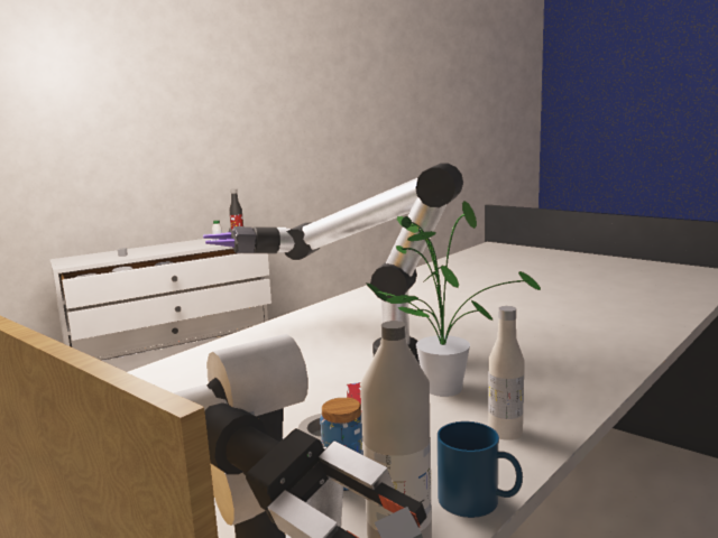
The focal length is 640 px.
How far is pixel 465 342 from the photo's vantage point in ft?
4.320

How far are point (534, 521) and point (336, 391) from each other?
39.35 inches

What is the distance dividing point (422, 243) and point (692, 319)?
794mm

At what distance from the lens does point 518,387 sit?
1.104 meters

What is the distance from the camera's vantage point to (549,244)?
2505 millimetres

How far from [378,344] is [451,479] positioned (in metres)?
0.599

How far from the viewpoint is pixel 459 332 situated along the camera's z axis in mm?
1653

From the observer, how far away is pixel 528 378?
1.367 m

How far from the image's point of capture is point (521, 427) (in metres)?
1.129

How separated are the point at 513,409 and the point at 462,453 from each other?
9.68 inches

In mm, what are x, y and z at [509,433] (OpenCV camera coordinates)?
(262, 285, 1121)

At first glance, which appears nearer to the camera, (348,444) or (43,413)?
(43,413)

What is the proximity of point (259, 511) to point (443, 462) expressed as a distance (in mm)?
292

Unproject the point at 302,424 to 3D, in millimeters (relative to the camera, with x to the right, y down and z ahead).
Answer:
(-102, 280, 1158)

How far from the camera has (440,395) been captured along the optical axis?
4.258 feet

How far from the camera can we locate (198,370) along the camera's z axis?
1.479 metres

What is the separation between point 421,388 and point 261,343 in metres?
0.212

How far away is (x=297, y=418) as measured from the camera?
48.45 inches

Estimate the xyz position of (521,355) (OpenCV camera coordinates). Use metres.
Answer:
(0.277, 0.148, 1.101)
